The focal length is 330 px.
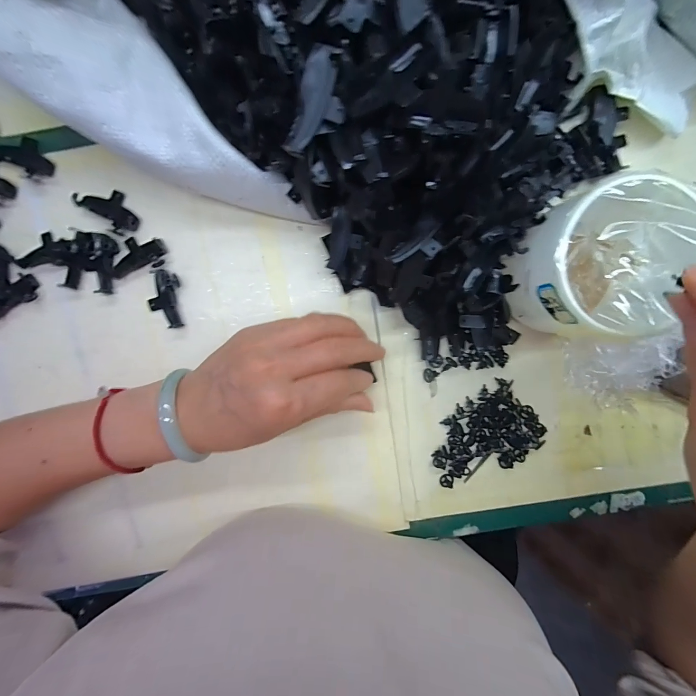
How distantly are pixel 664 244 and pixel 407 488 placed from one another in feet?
0.72

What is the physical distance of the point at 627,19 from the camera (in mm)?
198

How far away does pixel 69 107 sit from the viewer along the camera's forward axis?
185 millimetres

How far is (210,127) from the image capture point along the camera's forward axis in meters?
0.19

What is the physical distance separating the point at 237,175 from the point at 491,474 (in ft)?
0.90

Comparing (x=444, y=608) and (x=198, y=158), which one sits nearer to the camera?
(x=198, y=158)

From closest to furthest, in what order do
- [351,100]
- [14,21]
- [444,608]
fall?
[351,100] < [14,21] < [444,608]

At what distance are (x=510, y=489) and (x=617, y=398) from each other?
0.350 ft

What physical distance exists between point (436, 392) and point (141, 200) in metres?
0.26

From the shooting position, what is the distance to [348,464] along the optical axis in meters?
0.26

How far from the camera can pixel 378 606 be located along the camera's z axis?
223 mm

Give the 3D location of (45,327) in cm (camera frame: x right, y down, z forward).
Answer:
(-22.2, -1.5, 24.5)

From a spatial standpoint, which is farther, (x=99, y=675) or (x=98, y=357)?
(x=98, y=357)

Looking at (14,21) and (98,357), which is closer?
(14,21)

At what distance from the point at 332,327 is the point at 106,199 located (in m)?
0.19

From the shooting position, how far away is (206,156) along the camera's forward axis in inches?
7.75

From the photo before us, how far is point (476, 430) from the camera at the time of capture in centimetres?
25.4

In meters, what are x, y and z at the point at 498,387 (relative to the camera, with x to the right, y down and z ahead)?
(0.113, 0.030, 0.252)

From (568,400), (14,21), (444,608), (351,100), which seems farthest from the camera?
(568,400)

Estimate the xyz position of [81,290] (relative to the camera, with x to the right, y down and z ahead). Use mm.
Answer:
(-192, -41, 242)

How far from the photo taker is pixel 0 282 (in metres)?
0.23

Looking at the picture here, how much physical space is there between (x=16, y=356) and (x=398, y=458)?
29.6 centimetres

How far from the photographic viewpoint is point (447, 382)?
25.4 cm
